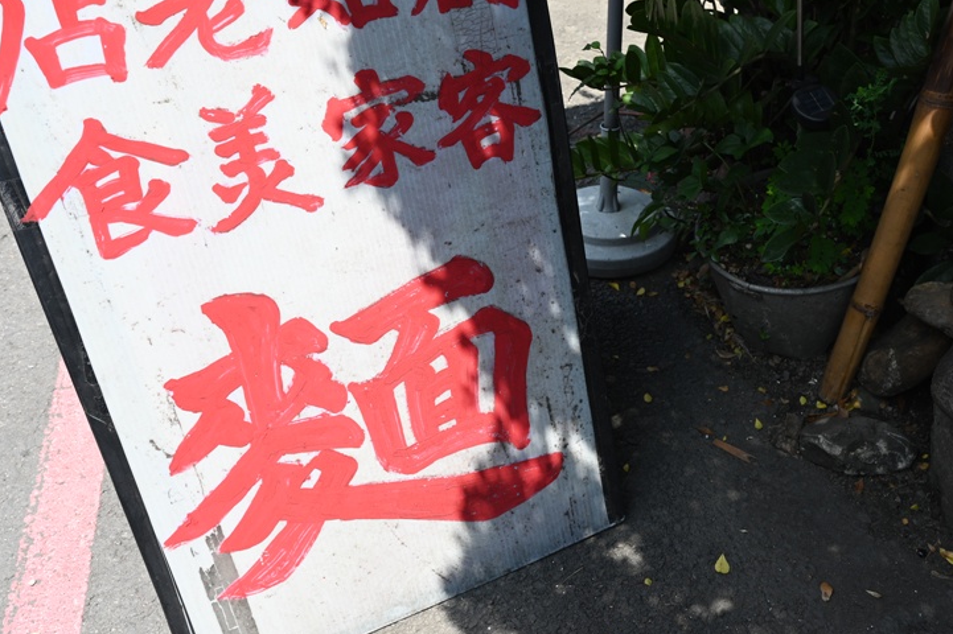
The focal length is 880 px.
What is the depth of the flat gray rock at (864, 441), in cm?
150.3
